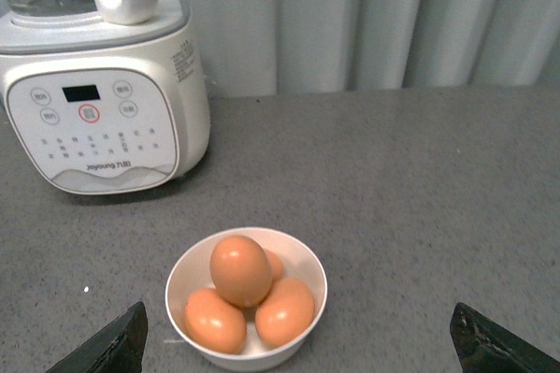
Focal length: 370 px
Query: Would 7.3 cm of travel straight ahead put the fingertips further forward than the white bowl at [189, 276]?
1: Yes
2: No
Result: 2
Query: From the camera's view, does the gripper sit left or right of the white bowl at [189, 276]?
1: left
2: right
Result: 2
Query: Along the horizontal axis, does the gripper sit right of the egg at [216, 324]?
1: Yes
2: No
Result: 1
